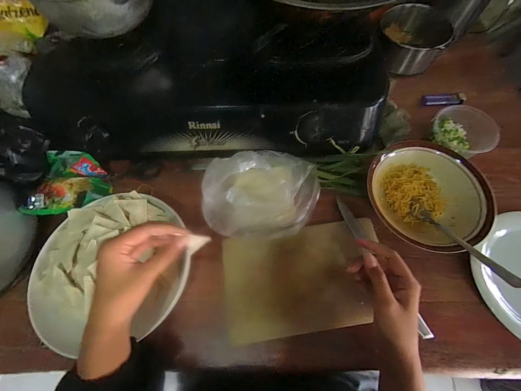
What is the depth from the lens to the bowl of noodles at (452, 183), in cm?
36.6
